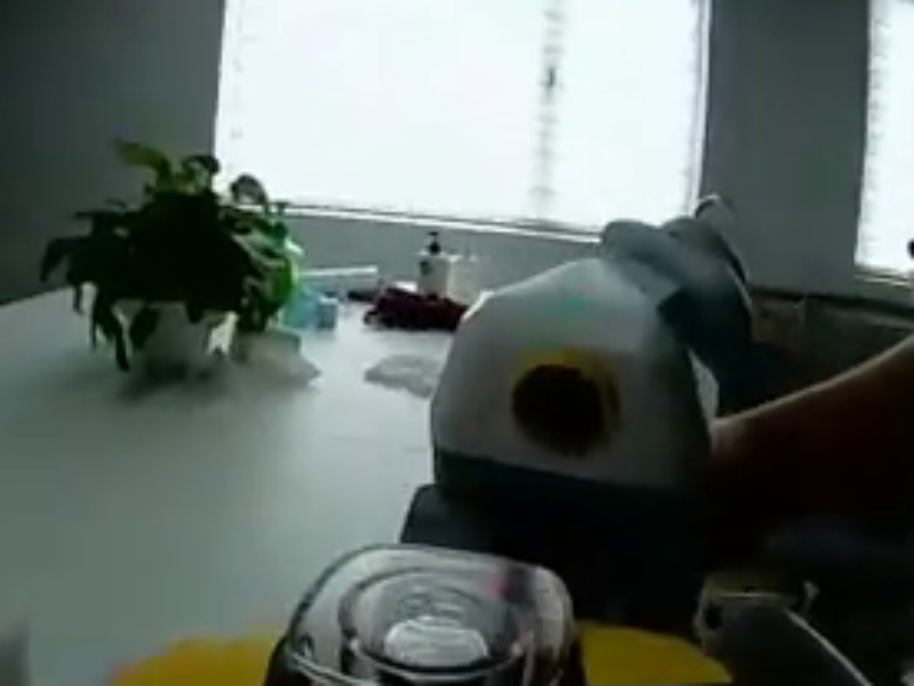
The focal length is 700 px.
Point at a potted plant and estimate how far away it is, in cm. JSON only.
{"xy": [190, 260], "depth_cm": 100.5}
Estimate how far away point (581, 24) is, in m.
2.246
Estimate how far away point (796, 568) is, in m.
1.357
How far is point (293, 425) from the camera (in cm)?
91.9
